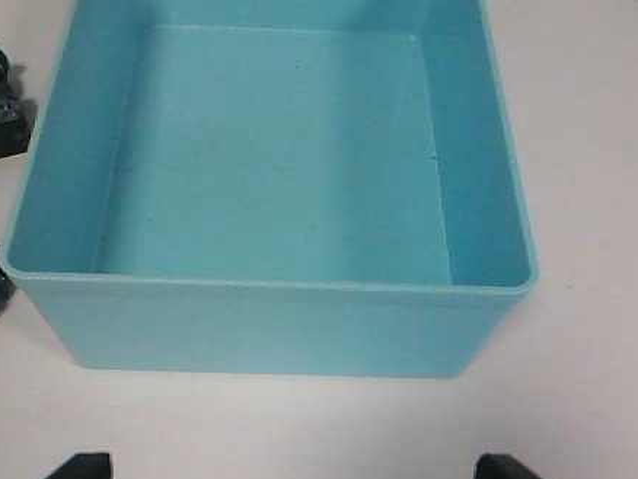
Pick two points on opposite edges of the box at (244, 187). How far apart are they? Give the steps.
Actual size ~ 23.7 cm
Edges: (24, 187), (519, 187)
Apparent size = 519 - 24 = 495 px
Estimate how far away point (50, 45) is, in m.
0.537
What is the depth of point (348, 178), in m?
0.479
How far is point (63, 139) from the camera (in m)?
0.385
